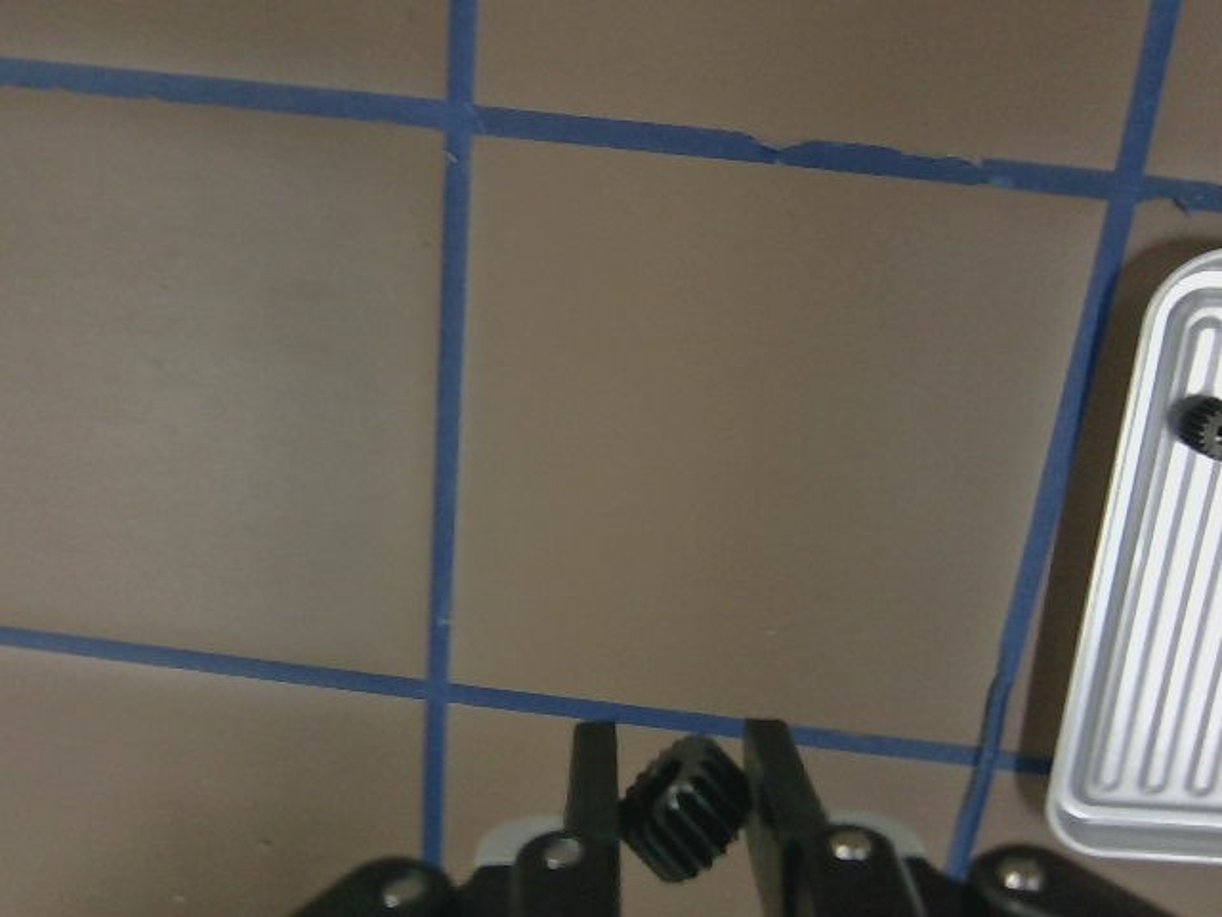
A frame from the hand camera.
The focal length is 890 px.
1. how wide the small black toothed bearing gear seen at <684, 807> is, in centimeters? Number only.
2.1
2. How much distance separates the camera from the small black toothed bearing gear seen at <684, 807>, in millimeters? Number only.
142
